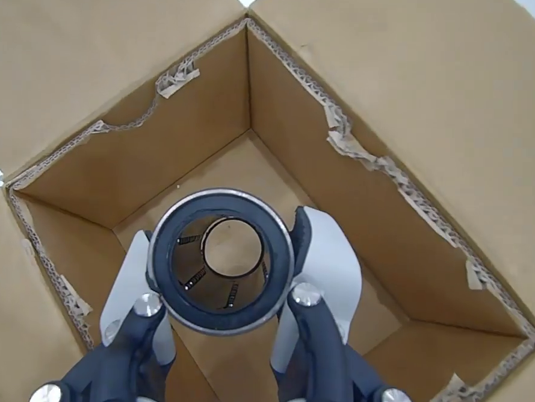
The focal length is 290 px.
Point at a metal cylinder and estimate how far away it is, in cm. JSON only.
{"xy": [218, 319], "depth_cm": 9.3}
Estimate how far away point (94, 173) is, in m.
0.249
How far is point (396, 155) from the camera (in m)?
0.176
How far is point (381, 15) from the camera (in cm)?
18.1
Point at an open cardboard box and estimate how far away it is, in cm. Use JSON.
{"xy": [399, 125], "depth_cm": 17.6}
